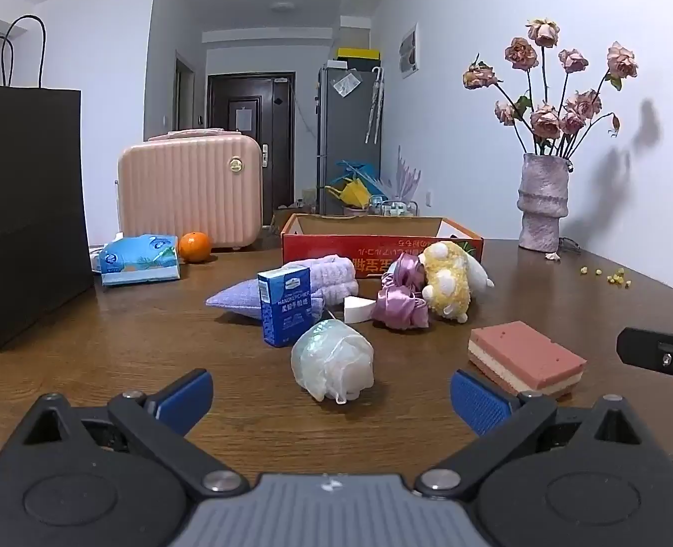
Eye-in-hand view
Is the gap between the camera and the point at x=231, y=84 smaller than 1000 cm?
Yes.
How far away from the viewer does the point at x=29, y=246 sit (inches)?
14.6 in.
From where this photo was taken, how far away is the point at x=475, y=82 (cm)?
63.2 cm.
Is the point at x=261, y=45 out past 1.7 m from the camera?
Yes.
